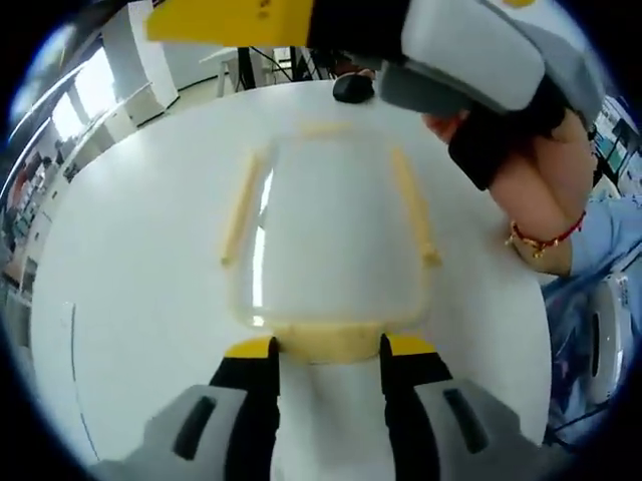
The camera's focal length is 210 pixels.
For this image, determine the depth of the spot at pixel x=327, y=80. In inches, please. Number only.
13.3
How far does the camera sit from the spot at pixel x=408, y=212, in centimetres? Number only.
16.5
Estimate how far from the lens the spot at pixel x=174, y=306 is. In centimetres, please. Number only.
12.9
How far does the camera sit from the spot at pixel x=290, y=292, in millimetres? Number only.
136
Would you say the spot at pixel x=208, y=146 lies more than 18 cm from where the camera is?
Yep.
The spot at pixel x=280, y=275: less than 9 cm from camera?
Nope.
